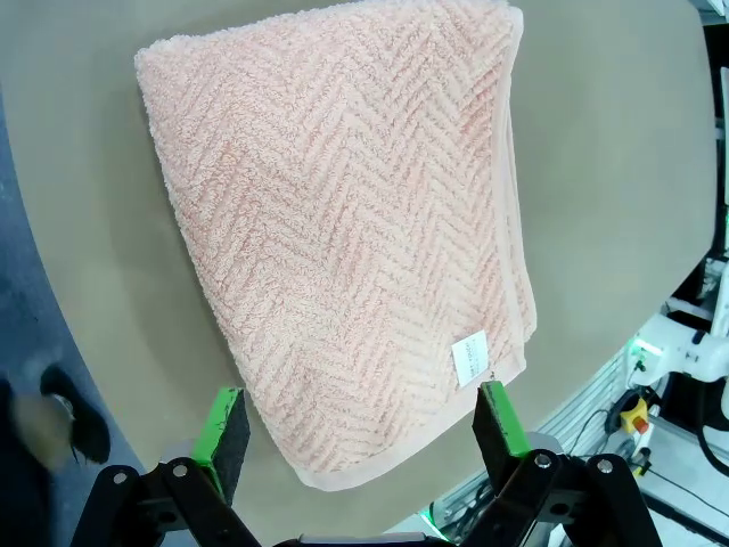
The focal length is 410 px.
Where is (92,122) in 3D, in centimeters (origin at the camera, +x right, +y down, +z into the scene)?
(-14.0, -8.2, 17.0)

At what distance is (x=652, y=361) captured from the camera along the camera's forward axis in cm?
82.1

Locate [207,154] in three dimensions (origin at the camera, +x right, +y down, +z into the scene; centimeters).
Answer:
(-6.9, -5.5, 16.7)

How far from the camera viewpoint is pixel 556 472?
0.09 metres

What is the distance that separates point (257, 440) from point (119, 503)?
0.20 metres

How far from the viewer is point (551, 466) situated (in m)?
0.09

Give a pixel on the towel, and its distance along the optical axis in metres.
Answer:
(341,227), 0.202 metres

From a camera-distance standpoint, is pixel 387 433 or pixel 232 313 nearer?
pixel 232 313

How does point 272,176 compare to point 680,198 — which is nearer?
point 272,176

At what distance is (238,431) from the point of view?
12.3cm

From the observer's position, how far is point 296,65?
0.17 metres

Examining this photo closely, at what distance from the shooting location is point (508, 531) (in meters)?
0.07

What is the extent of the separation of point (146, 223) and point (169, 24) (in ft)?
0.36

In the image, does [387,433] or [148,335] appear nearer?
[148,335]

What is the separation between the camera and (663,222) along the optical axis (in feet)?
1.78

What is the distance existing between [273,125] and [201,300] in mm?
110

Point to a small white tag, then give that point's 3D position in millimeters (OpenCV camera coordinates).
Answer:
(469, 359), at (71, 53, 269)

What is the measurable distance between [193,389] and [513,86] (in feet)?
1.10

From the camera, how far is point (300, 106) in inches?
6.94
